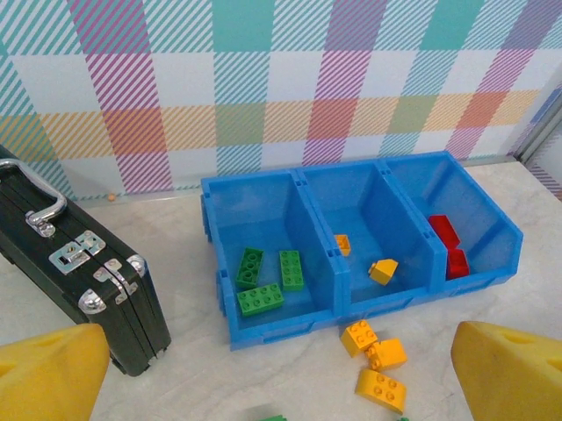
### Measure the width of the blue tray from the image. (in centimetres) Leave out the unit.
24.5

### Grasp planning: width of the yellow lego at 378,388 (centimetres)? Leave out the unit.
3.5

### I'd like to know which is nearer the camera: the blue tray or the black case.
black case

